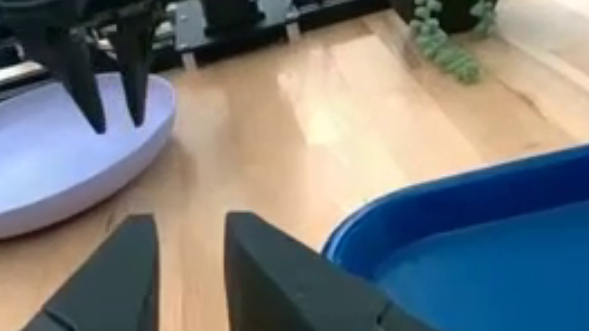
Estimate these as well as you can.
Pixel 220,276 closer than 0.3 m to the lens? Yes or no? No.
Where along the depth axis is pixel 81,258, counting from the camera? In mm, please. 474 mm.
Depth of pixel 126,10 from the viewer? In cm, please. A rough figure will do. 47 cm.
